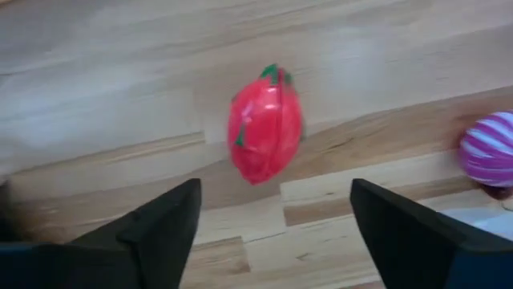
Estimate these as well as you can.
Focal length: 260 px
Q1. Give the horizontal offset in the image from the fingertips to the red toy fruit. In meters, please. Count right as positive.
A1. -0.007

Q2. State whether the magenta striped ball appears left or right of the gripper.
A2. right

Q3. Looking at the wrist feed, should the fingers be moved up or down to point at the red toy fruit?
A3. up

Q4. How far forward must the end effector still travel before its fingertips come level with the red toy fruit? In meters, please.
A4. 0.046

